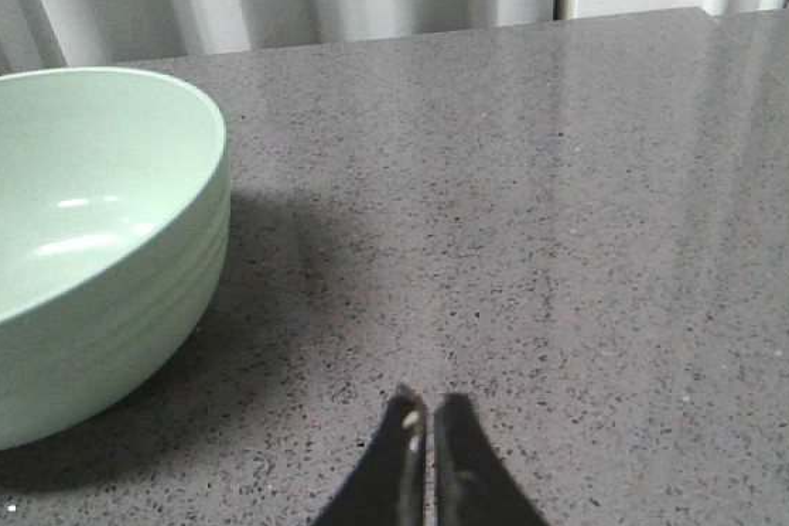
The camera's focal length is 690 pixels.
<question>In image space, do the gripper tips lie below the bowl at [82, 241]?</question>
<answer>Yes.</answer>
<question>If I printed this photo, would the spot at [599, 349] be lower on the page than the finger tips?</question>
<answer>No.</answer>
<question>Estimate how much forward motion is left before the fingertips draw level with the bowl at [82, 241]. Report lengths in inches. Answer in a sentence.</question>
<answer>The along-axis distance from the fingertips to the bowl at [82, 241] works out to 9.5 in.</answer>
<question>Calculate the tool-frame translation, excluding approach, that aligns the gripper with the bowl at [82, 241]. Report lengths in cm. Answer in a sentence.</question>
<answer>The in-plane displacement from the gripper axis to the bowl at [82, 241] amounts to 17.4 cm to the left and 4.8 cm down.</answer>
